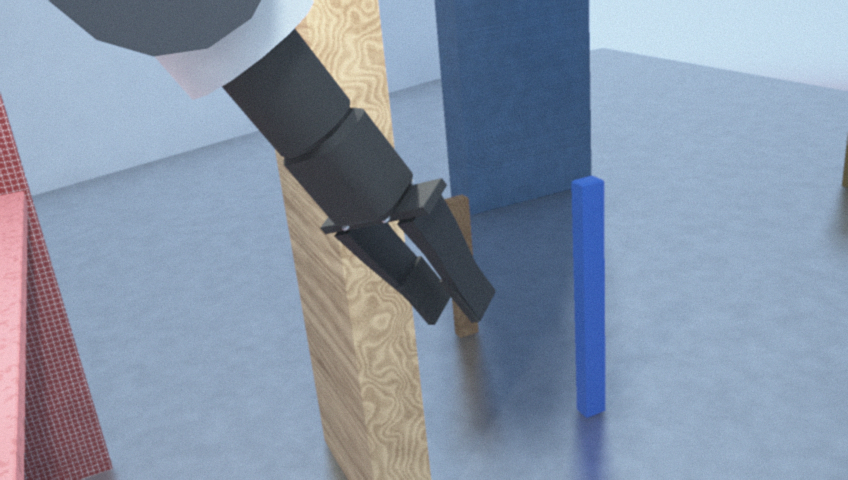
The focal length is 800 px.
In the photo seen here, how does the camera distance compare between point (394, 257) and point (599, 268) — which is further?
point (599, 268)

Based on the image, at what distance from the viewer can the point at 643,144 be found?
3.751 meters

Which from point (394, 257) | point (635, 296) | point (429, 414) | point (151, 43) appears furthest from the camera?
point (635, 296)

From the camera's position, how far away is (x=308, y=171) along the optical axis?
0.426m

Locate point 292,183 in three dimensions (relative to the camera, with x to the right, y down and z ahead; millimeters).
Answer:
(-250, -107, 1515)

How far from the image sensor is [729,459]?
1.671m

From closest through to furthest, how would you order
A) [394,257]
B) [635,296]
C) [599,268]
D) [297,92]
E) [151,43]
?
1. [151,43]
2. [297,92]
3. [394,257]
4. [599,268]
5. [635,296]

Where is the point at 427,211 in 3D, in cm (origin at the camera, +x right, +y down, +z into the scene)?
(0.2, -1.5, 41.9)

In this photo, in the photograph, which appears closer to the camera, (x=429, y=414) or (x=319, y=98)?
(x=319, y=98)

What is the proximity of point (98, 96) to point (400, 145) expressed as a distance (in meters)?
1.542

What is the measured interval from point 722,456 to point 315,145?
1.530 meters

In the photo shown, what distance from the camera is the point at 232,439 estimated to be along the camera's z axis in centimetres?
189.9

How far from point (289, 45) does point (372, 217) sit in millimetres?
99

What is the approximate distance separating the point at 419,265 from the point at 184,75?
18.5 centimetres

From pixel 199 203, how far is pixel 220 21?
334.3 centimetres

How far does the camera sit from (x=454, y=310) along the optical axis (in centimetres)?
222.3

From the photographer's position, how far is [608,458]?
170.9 centimetres

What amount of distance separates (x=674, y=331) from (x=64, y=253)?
232.1 cm

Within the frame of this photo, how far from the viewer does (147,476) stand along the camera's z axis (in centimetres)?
180.0

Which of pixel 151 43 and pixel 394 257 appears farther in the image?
pixel 394 257

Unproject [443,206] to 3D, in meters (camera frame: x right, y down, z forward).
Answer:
(0.011, -0.019, 0.445)

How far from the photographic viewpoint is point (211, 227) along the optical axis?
128.30 inches

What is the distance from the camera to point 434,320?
1.630ft
